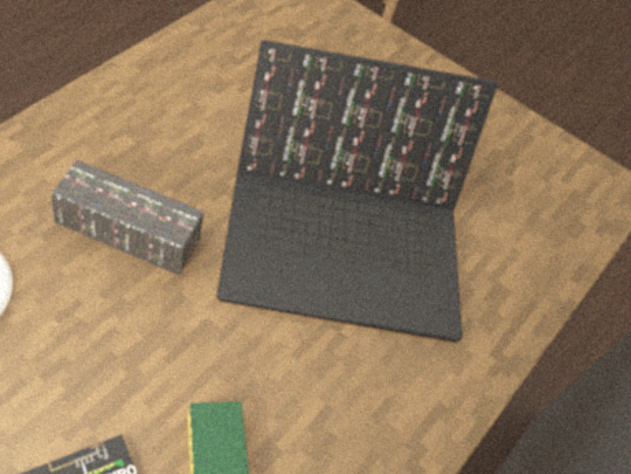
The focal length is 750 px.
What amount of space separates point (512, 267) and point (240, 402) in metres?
0.487

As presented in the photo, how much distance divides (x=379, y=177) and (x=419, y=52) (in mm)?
379

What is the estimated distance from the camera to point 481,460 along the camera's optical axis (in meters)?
1.784

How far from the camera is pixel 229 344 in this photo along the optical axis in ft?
3.243

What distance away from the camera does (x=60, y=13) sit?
237.5cm

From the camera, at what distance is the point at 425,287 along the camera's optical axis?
1.096 meters

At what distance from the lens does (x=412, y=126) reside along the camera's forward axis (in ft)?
3.674

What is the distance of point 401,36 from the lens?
144.3 cm

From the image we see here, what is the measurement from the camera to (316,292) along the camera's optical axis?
3.449 ft

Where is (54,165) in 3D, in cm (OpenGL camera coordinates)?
(-39.6, 10.9, -109.7)

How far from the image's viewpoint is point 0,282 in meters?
0.946

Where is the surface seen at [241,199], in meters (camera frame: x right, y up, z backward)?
(-0.111, 0.057, -1.119)

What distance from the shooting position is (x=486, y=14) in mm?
2815

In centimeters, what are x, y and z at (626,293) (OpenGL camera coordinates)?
(83.8, -15.2, -216.7)
